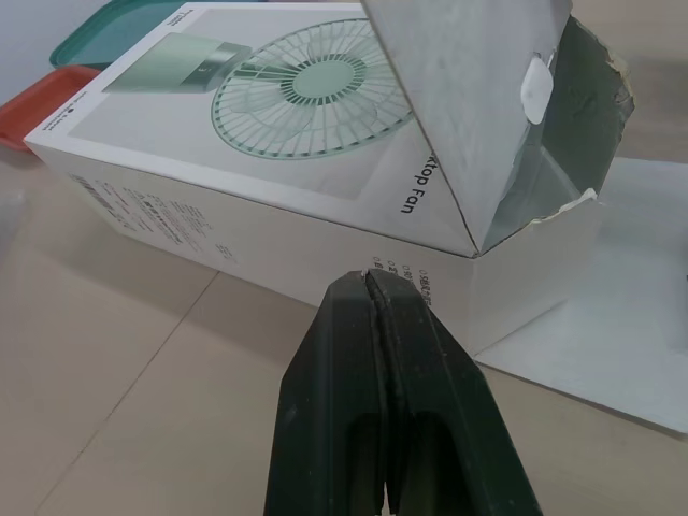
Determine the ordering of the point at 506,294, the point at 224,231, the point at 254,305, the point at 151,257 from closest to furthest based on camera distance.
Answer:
the point at 506,294 → the point at 224,231 → the point at 254,305 → the point at 151,257

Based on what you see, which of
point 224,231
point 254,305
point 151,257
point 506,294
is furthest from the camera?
point 151,257

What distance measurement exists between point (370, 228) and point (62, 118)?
199 millimetres

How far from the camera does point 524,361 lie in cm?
18.4

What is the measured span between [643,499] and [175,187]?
219 mm

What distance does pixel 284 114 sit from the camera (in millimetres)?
191

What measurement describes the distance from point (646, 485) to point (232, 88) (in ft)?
0.796

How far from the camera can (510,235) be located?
13.4 centimetres

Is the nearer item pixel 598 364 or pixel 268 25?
pixel 598 364

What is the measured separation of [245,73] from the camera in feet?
0.716

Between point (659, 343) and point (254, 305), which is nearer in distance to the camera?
point (659, 343)

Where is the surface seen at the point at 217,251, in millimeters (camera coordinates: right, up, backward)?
(-70, 4, -228)

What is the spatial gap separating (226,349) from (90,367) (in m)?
0.084

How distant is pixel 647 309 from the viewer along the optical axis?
0.605 ft

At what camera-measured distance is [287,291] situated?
0.227 m

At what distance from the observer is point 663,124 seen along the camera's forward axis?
0.800 feet

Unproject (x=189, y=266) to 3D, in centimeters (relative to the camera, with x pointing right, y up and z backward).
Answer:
(-9.9, -0.5, -26.4)

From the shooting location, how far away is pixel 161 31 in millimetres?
268

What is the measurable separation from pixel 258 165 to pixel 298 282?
0.206ft

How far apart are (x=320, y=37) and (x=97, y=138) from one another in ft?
0.419

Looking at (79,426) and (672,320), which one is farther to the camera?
(79,426)

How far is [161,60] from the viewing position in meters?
0.245

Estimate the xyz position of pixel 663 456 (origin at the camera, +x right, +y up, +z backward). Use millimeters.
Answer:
(116, -72, -153)
